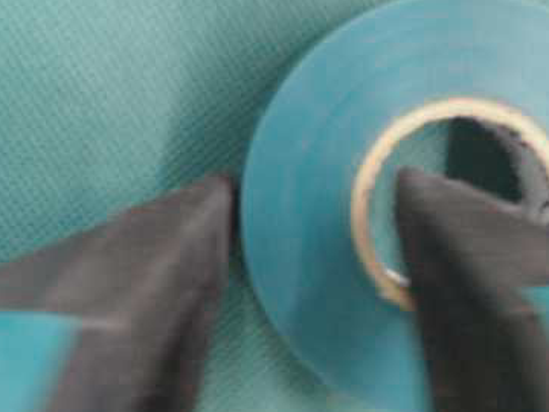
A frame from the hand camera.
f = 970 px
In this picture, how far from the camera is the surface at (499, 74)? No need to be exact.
The camera is 155 millimeters from the surface at (499, 74).
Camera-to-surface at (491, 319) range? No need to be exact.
I'd estimate 97 millimeters.
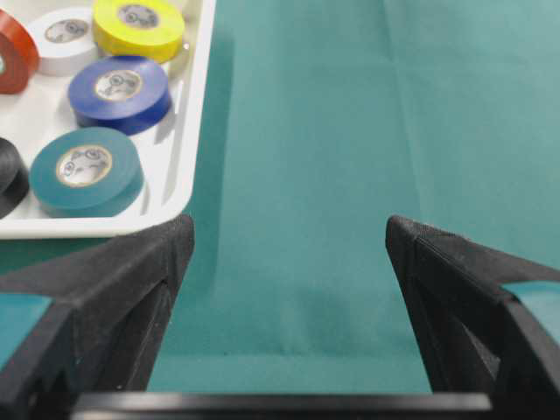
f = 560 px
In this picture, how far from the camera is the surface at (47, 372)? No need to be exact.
The camera is 91 millimeters from the surface at (47, 372).
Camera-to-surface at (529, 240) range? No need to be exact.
I'd estimate 349 millimeters.
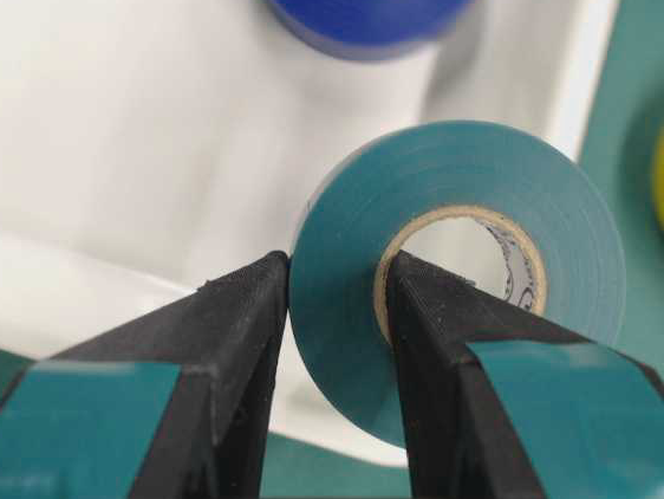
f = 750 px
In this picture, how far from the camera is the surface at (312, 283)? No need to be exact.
The camera is 137 millimeters from the surface at (312, 283).
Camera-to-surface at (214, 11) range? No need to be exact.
I'd estimate 239 millimeters.
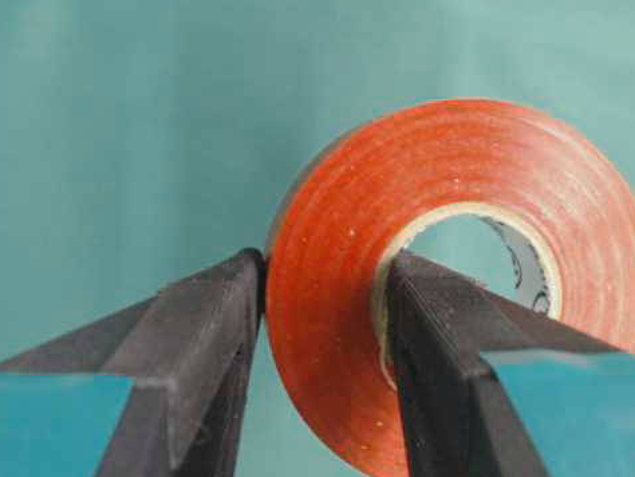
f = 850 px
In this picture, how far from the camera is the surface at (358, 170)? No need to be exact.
The camera is 144 millimeters from the surface at (358, 170).
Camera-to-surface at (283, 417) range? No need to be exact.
I'd estimate 246 millimeters.
